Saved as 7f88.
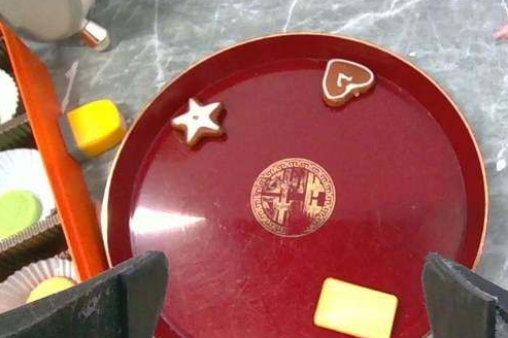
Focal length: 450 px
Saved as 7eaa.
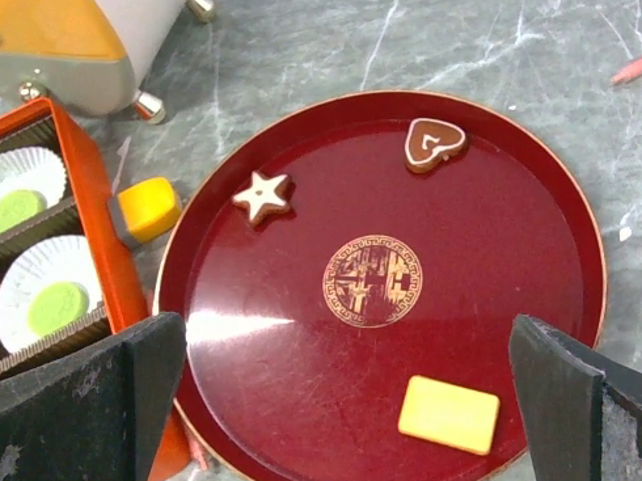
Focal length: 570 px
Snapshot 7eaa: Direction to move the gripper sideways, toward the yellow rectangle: right.
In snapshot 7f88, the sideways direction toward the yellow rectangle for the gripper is right.
